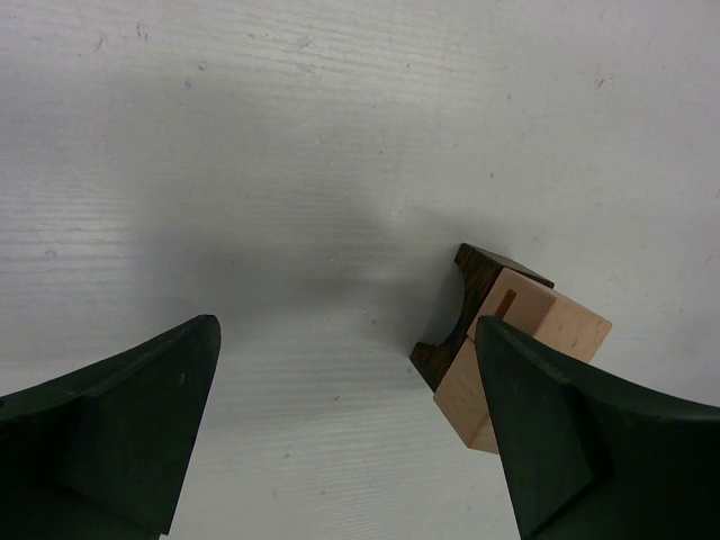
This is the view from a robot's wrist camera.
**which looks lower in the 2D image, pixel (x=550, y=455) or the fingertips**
pixel (x=550, y=455)

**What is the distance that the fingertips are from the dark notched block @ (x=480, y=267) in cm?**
6.5 centimetres

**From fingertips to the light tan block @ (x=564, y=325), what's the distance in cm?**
7.3 centimetres

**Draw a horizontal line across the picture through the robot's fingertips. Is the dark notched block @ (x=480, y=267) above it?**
yes

